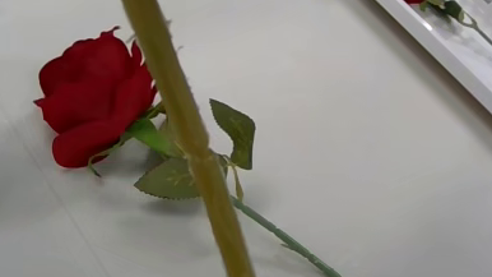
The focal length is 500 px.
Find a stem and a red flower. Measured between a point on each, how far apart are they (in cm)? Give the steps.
Stem: at (259, 220), depth ~ 35.7 cm
Red flower: at (89, 97), depth ~ 30.0 cm
Difference in the image plane ~ 13.3 cm
Depth difference = 35.7 - 30.0 = 5.7 cm
Straight-line distance = sqrt(difference in the image plane**2 + depth difference**2) = sqrt(13.3**2 + 5.7**2) = 14.5 cm
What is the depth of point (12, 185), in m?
0.304
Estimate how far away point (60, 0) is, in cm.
41.4
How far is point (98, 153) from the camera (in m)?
0.325
